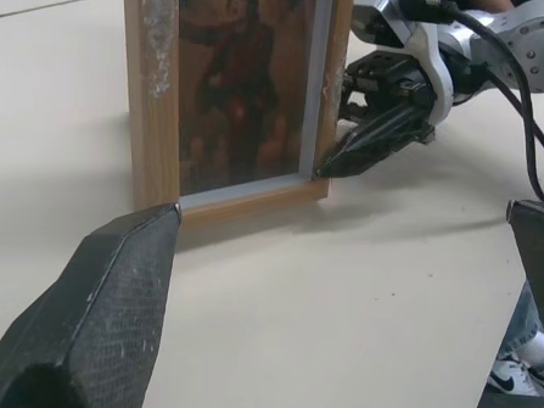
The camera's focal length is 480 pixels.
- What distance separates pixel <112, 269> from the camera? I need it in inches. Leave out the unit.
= 2.7
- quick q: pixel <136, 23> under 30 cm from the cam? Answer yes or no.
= yes
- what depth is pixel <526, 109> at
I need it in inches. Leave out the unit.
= 11.8
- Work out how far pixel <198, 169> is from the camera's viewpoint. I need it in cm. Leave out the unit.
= 24.4
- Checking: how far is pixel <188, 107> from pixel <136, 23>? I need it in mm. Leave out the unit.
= 45
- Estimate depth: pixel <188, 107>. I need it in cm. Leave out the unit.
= 22.6
